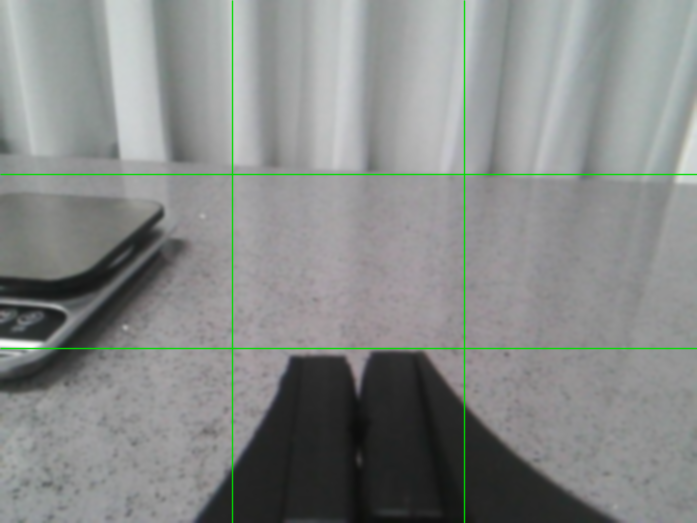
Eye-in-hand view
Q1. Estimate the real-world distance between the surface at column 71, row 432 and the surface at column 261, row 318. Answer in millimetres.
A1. Roughly 124 mm.

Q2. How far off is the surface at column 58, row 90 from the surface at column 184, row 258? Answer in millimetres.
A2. Roughly 404 mm.

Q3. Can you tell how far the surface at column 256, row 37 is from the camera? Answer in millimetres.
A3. Roughly 644 mm.

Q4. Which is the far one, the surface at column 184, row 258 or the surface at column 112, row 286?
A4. The surface at column 184, row 258.

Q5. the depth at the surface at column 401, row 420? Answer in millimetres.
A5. Roughly 87 mm.

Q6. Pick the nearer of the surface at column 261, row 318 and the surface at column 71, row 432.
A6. The surface at column 71, row 432.

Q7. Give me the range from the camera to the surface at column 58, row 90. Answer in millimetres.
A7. Roughly 676 mm.

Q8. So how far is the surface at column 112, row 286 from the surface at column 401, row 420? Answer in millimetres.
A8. Roughly 279 mm.

